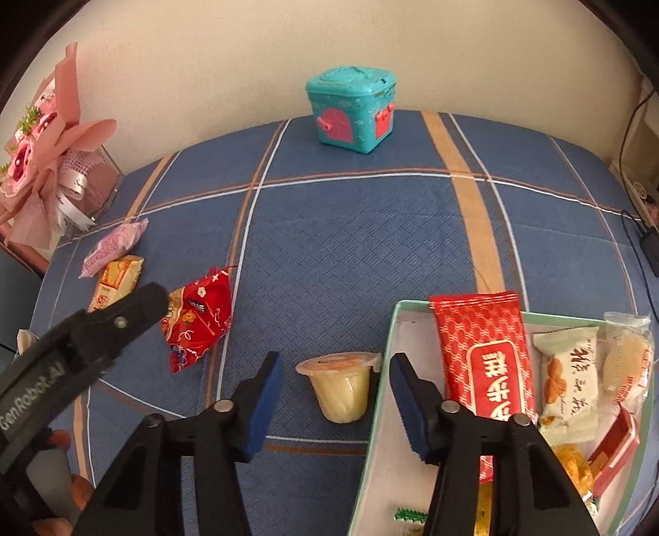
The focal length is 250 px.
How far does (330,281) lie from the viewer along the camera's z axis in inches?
7.26

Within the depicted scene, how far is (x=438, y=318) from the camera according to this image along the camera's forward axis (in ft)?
0.43

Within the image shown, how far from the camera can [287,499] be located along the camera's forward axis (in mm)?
125

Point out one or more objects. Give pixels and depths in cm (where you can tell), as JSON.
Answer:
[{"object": "jelly cup", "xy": [339, 383], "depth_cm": 12.8}, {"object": "pink bouquet", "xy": [45, 144]}, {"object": "black adapter", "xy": [650, 243]}, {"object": "teal toy box", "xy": [354, 111], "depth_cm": 19.7}, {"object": "pale green box", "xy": [382, 390], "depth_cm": 12.4}, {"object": "long red packet", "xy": [486, 351], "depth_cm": 11.6}]

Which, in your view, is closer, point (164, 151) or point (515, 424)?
point (515, 424)

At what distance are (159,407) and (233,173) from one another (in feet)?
0.84

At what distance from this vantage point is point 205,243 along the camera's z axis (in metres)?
0.22

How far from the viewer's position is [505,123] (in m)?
0.28

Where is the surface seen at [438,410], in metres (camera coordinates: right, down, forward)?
(0.035, 0.040, 0.074)

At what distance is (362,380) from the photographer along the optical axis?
0.424ft

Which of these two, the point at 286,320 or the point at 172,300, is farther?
the point at 286,320

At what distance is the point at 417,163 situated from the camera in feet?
0.74

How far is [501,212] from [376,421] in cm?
20.4

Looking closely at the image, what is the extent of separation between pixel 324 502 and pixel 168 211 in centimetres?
33.3

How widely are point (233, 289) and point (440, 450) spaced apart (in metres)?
0.18

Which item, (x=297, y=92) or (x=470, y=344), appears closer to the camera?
(x=470, y=344)

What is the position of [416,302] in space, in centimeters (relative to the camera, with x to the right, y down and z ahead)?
(4.7, 0.7, 14.0)

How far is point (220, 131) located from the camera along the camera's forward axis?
34.2 centimetres
